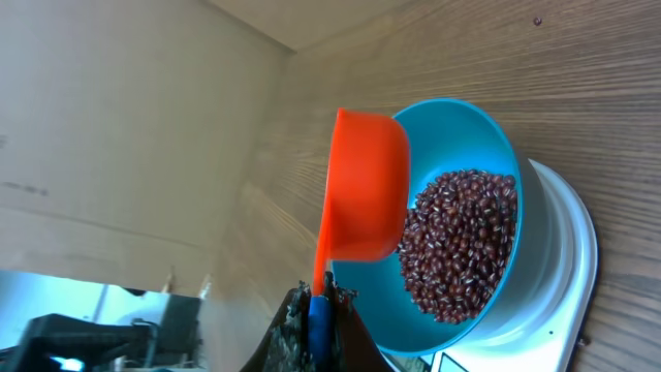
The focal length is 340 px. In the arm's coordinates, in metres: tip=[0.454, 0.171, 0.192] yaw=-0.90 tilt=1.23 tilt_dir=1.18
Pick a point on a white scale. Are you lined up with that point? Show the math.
White scale: pixel (535, 346)
Where the gripper would land if it went straight down: (606, 350)
Error right in the image ≈ -0.030 m
Error up in the image ≈ 0.003 m
Image right, in the arm's axes = (cos(yaw), sin(yaw)) = (cos(-0.90), sin(-0.90)) = (0.622, -0.783)
Image up, in the arm's axes = (-sin(yaw), cos(yaw)) = (0.783, 0.622)
Move = error right · image right + error up · image up = -0.030 · (0.622, -0.783) + 0.003 · (0.783, 0.622) = (-0.016, 0.025) m
Target = tip + move = (0.454, 0.171) + (-0.016, 0.025) = (0.438, 0.196) m
Length of the move = √((-0.016)² + 0.025²) = 0.030 m
Lined up (within 0.02 m)? 0.030 ≥ 0.02, so no
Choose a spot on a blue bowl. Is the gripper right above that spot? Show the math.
Blue bowl: pixel (458, 138)
Where the gripper would land if it went straight down: (606, 350)
Error right in the image ≈ -0.024 m
Error up in the image ≈ 0.142 m
Image right, in the arm's axes = (cos(yaw), sin(yaw)) = (cos(-0.90), sin(-0.90)) = (0.622, -0.783)
Image up, in the arm's axes = (-sin(yaw), cos(yaw)) = (0.783, 0.622)
Move = error right · image right + error up · image up = -0.024 · (0.622, -0.783) + 0.142 · (0.783, 0.622) = (0.096, 0.107) m
Target = tip + move = (0.454, 0.171) + (0.096, 0.107) = (0.550, 0.278) m
Length of the move = √(0.096² + 0.107²) = 0.144 m
Lined up (within 0.02 m)? 0.144 ≥ 0.02, so no
